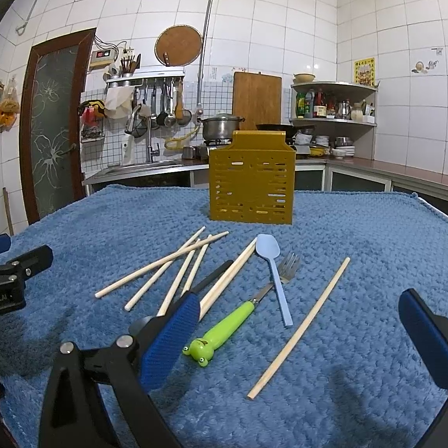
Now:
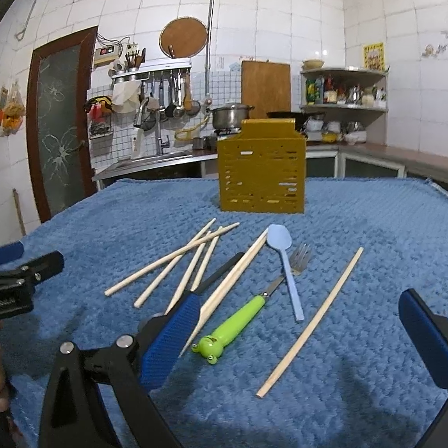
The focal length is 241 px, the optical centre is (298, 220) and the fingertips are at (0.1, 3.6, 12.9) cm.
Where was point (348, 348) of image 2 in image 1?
[336, 352]
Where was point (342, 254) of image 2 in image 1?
[329, 264]
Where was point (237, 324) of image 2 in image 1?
[227, 328]
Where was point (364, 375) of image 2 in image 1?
[353, 377]
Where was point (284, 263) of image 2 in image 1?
[272, 271]
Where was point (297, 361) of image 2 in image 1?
[286, 365]
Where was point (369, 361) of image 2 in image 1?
[357, 365]
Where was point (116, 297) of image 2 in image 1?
[106, 300]
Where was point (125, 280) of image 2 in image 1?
[115, 283]
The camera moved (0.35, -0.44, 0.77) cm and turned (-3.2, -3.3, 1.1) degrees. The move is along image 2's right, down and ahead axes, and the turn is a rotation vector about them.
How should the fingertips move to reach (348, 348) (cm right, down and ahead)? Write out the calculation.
Match in image 1: (336, 352)
Lens distortion: too large to triangulate
Depth by eye ≈ 16.5 cm
Right of the camera ≈ 3.9 cm
Down from the camera ≈ 10.0 cm
From the fingertips = (right, down, depth) - fingertips = (3.9, 10.0, 16.5) - (0.1, 3.6, 12.9) = (3.8, 6.4, 3.6) cm
Between the fingers? no
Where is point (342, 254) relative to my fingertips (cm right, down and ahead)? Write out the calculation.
Match in image 1: (329, 264)
Lens distortion: small
Corrected for the turn = (329, 264) rotated by (3.2, 3.3, -1.1) degrees = (344, 250)
Shift in y = 250 - 254 = -4 px, too small to triangulate
Depth by eye ≈ 29.7 cm
Right of the camera ≈ 5.6 cm
Down from the camera ≈ 4.2 cm
From the fingertips = (right, down, depth) - fingertips = (5.6, 4.2, 29.7) - (0.1, 3.6, 12.9) = (5.5, 0.6, 16.8) cm
Between the fingers? no
